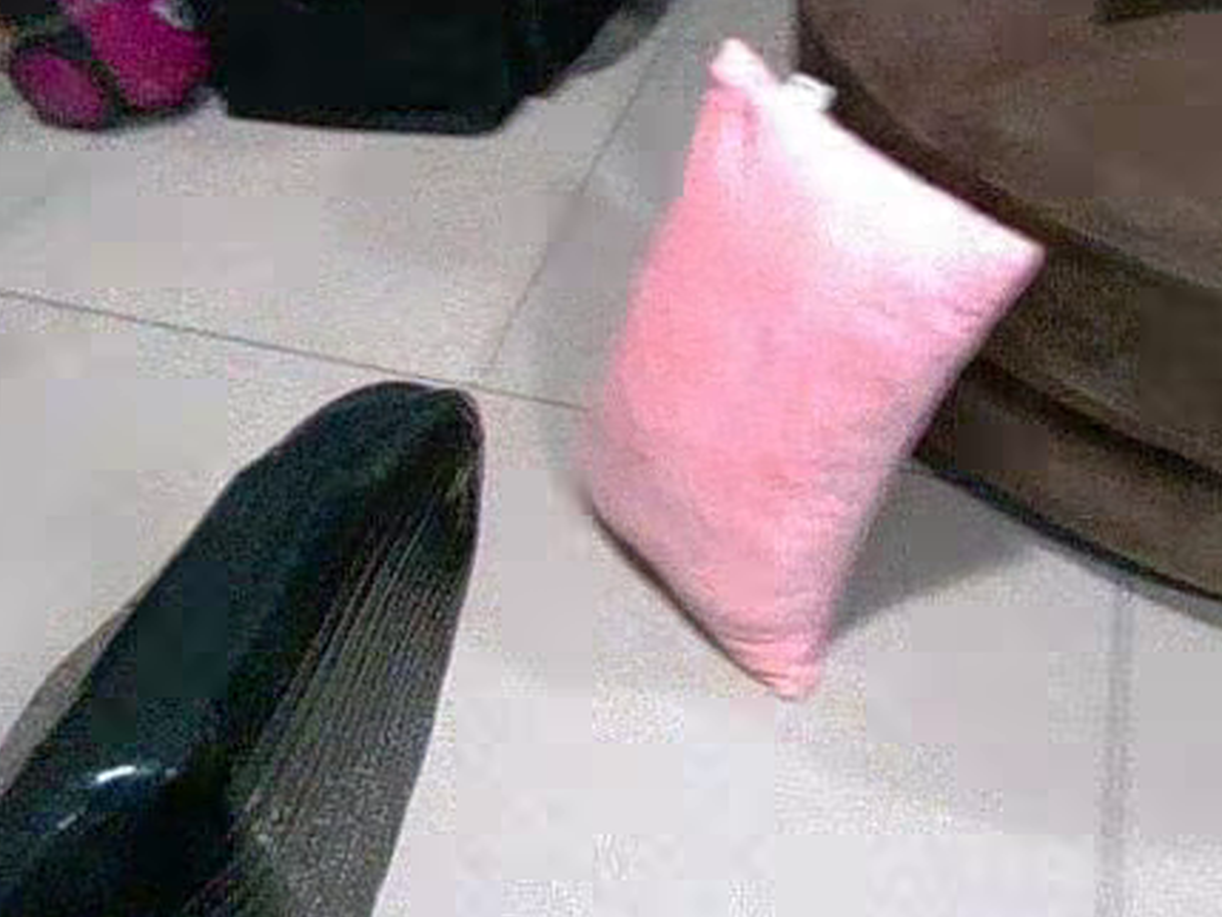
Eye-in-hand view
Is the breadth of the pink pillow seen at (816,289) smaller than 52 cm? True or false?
True
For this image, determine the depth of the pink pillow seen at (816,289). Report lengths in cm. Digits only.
69.1
